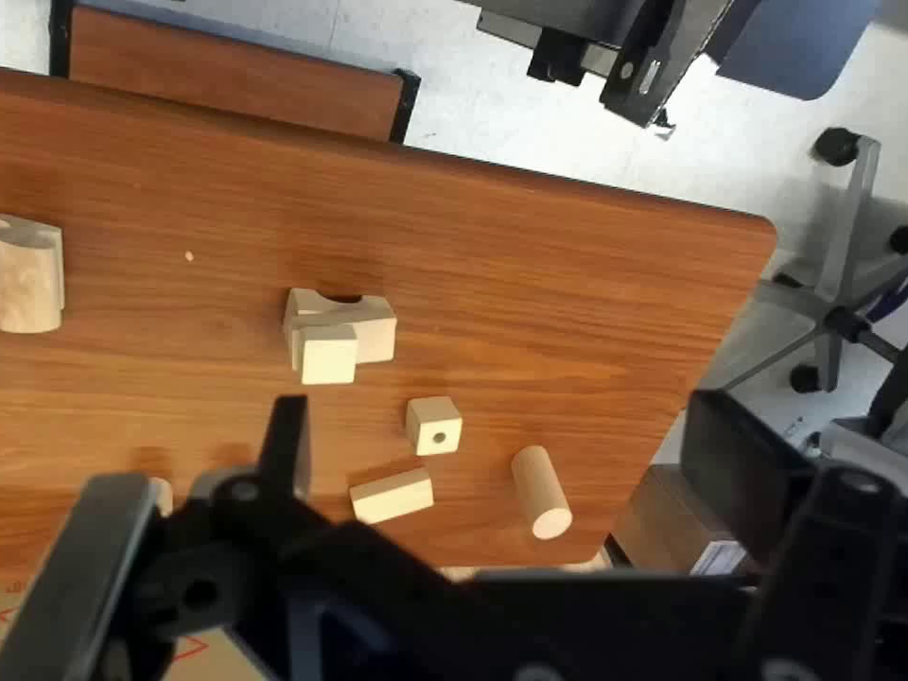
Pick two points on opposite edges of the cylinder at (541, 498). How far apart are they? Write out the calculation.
Real span ≈ 6.9 cm
Edge pixels: (523, 449), (556, 535)
Span in the image = √((556 - 523)² + (535 - 449)²) = 92 px
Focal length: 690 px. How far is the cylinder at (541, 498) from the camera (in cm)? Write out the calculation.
Depth = focal length × real span / span in the image = 690 × 6.9 / 92 = 51.8 cm
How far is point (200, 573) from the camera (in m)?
0.104
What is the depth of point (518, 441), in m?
0.542
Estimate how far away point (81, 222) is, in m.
0.367
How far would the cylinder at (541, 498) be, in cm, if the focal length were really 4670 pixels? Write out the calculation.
Depth = focal length × real span / span in the image = 4670 × 6.9 / 92 = 350.2 cm
